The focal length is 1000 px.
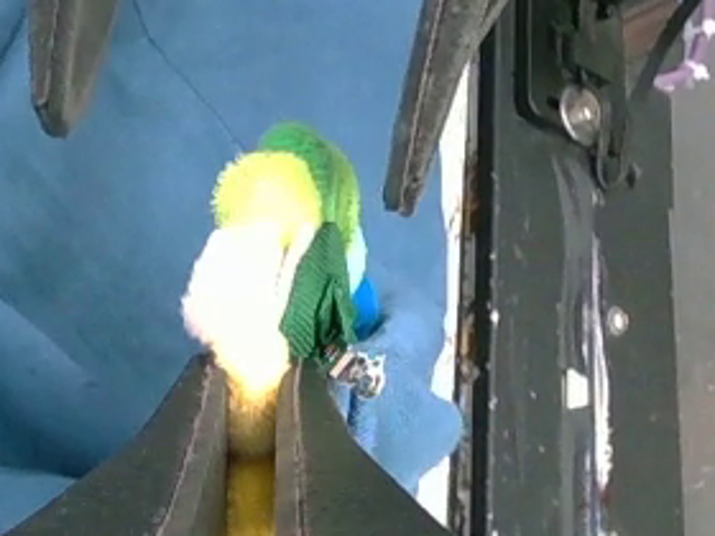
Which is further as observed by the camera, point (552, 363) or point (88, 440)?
point (552, 363)

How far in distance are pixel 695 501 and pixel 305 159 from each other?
1.252 feet

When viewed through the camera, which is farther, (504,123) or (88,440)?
(504,123)

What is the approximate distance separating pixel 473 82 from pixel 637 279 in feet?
0.404

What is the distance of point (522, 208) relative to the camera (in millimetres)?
443

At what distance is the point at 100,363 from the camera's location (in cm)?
29.6

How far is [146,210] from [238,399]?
0.193 meters

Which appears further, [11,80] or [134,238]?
[134,238]

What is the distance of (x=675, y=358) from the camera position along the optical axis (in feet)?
1.609

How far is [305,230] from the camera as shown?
149 mm

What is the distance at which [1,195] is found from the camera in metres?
0.281

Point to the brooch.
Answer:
(358,373)

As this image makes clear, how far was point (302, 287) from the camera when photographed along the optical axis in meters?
0.146

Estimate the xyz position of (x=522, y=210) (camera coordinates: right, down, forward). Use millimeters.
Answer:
(71, -25, 442)

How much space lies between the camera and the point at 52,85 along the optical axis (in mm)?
141

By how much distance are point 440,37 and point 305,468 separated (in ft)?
0.212

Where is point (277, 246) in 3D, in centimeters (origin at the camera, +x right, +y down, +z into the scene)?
(-1.1, -0.3, 14.1)

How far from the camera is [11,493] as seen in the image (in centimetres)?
22.9
